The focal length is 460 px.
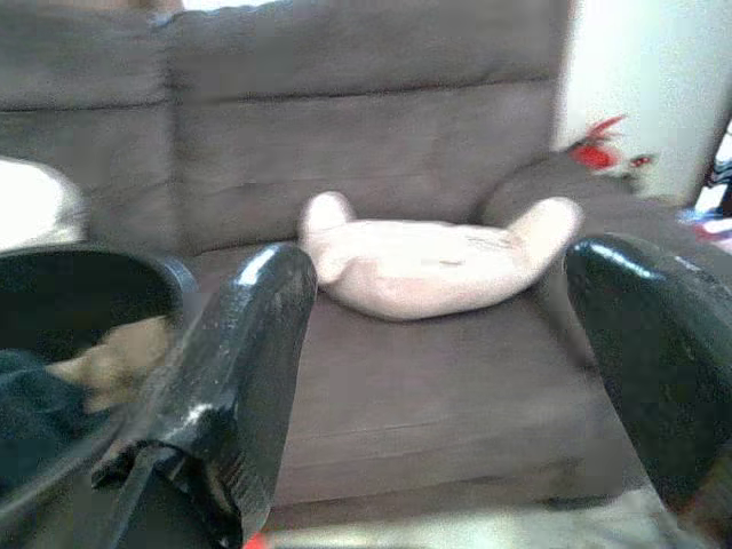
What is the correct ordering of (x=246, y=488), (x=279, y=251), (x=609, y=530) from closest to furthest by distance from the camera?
(x=246, y=488), (x=279, y=251), (x=609, y=530)

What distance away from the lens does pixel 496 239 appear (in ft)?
2.609

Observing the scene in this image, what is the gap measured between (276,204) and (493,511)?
77.2 centimetres

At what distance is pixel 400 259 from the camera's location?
733 mm

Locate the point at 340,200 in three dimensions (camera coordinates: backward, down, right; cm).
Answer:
(-98.0, -13.9, -6.0)

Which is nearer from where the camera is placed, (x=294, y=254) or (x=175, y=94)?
(x=294, y=254)

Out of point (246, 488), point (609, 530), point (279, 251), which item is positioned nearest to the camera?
point (246, 488)

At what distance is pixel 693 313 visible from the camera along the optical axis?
0.065m

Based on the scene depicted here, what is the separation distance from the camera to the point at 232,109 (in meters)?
0.982

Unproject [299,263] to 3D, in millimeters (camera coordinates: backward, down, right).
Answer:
(-89, -1, -13)

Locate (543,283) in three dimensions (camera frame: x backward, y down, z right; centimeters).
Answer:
(-78.6, 2.8, 29.6)

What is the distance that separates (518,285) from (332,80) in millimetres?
569

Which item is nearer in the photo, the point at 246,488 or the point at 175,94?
the point at 246,488

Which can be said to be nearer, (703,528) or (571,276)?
(703,528)

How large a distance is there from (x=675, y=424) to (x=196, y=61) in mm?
1086

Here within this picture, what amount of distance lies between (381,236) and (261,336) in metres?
0.706

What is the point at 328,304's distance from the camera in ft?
2.645

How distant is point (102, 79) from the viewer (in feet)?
3.105

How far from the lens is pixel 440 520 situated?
922 millimetres

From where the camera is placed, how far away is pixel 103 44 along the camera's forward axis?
0.946 m

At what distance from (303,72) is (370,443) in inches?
28.97

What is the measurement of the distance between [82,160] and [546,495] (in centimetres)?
111.9

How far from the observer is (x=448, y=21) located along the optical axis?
3.172 ft
